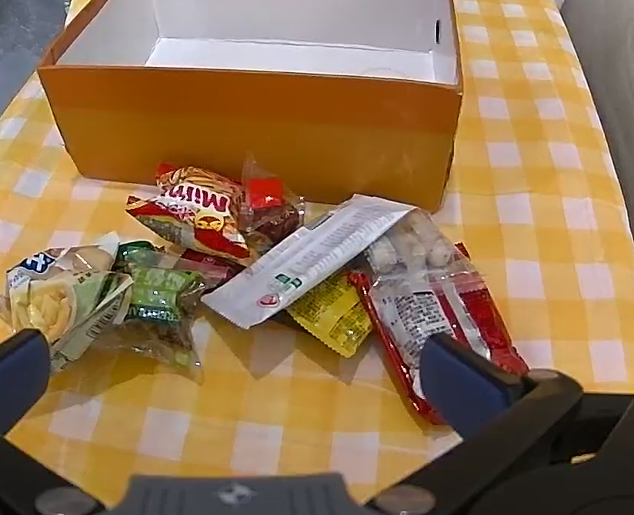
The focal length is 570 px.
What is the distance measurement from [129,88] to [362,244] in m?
0.188

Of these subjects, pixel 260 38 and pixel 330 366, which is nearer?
pixel 330 366

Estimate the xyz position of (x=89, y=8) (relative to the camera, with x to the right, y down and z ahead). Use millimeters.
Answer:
(-186, -207, 420)

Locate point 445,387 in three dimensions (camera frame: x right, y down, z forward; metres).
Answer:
(0.029, 0.029, 0.124)

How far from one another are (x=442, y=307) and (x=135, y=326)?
183mm

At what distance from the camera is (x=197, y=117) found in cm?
38.0

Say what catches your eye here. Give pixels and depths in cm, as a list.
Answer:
- snack packets (252, 277): 36.0 cm

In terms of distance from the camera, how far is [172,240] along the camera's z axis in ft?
1.242

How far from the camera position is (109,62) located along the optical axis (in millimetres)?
468

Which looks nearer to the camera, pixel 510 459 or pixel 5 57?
pixel 510 459

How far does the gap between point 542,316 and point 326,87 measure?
0.686 feet

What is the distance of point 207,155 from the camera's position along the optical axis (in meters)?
0.409

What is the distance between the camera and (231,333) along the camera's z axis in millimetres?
370

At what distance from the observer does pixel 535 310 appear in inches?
14.72

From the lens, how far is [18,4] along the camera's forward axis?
148.8 centimetres

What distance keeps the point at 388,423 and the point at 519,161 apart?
9.80 inches

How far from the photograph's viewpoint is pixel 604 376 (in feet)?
1.126

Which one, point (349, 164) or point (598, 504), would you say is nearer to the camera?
point (598, 504)
